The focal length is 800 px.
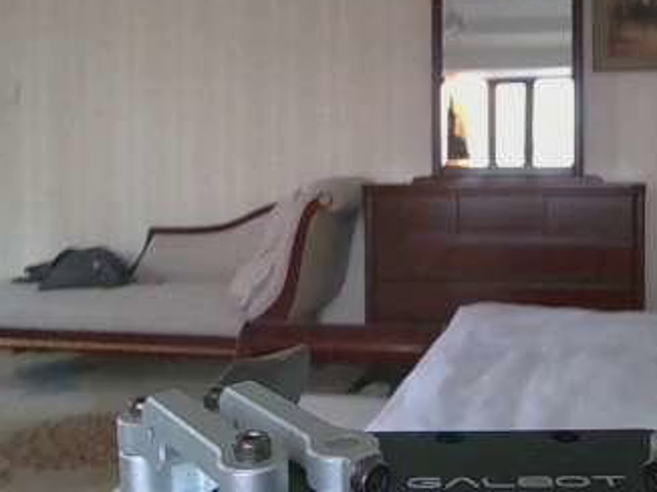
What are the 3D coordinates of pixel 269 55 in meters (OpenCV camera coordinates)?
(-0.282, -0.928, 3.881)

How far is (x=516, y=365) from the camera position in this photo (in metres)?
1.32

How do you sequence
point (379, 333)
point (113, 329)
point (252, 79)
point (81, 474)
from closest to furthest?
point (379, 333) → point (81, 474) → point (113, 329) → point (252, 79)

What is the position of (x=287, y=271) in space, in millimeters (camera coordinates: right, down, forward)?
(-151, 94, 3186)

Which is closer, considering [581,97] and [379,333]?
[379,333]

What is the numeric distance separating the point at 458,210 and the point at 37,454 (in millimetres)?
1739

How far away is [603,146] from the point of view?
11.470 feet

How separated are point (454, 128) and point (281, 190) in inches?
35.45

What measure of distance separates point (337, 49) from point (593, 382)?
2.88 meters

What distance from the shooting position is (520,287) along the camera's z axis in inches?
126.36

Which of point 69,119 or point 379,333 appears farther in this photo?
point 69,119

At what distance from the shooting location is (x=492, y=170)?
361.8 centimetres

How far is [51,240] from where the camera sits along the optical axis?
4265 millimetres

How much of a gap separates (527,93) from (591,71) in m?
0.31

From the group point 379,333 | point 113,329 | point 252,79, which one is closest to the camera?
point 379,333

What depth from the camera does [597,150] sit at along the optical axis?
3.51 meters

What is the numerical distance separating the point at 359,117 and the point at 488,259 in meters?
1.01

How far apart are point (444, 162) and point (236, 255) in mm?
1079

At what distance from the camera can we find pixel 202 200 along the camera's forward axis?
4.04 metres

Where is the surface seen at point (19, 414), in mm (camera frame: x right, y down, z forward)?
(-1137, 620, 3230)

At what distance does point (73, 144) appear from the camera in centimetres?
418.4

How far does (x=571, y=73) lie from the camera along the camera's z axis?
347.3cm

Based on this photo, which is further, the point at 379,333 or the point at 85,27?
the point at 85,27
